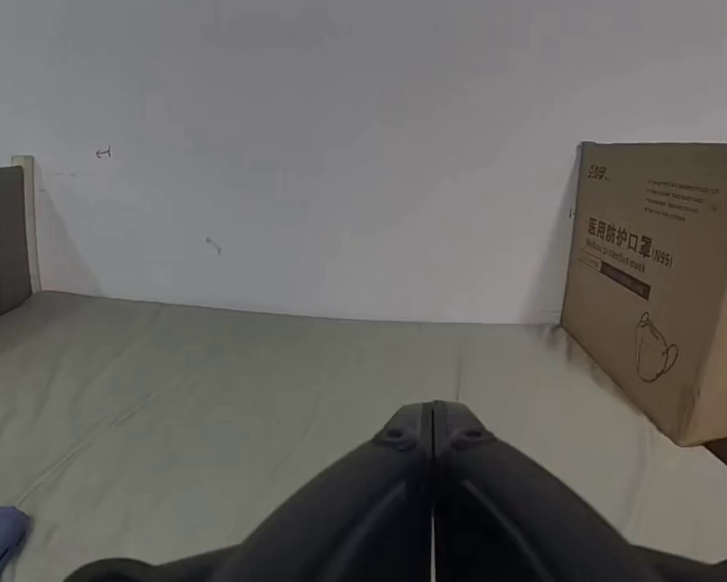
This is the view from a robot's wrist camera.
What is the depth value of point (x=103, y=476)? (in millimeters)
Around 528mm.
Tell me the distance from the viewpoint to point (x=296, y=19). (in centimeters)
The depth is 97.5cm.
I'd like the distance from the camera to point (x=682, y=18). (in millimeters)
Somewhere near 883mm.
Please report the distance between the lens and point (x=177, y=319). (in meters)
The camera is 1.078m from point (x=177, y=319).
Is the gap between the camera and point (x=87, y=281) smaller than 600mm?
No
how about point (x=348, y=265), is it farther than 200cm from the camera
No
